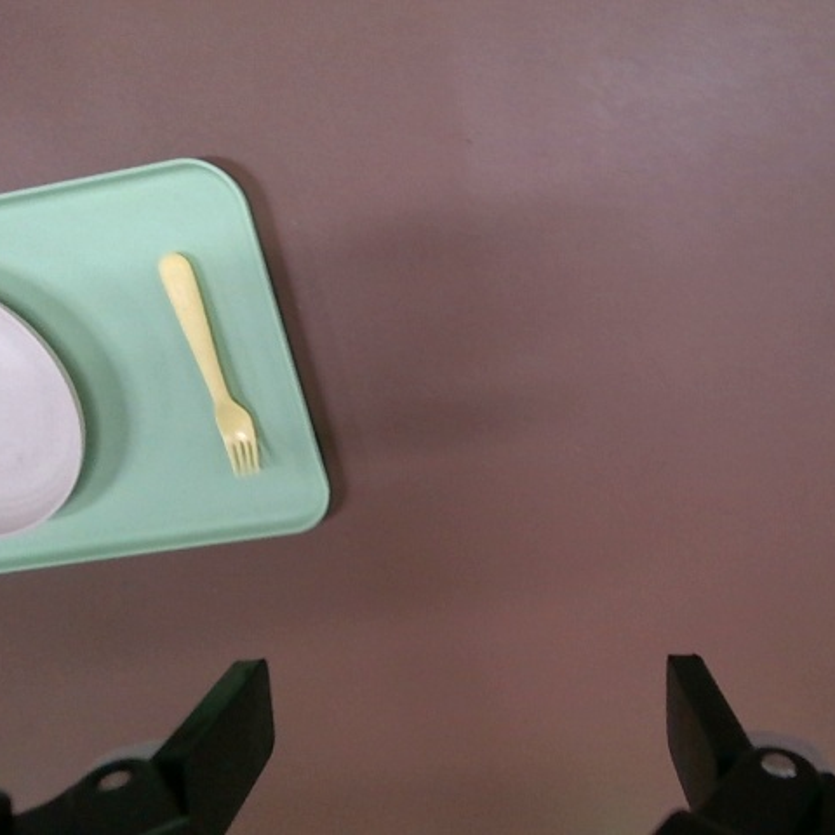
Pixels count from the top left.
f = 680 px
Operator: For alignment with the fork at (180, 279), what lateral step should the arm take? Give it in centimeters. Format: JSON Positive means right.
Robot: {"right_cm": -21}
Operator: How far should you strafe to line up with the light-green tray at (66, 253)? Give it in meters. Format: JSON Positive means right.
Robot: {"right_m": -0.28}
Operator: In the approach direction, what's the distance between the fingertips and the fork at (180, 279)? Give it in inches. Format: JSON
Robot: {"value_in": 12}
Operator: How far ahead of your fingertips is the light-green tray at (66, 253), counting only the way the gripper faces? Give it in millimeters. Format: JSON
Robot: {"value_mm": 299}
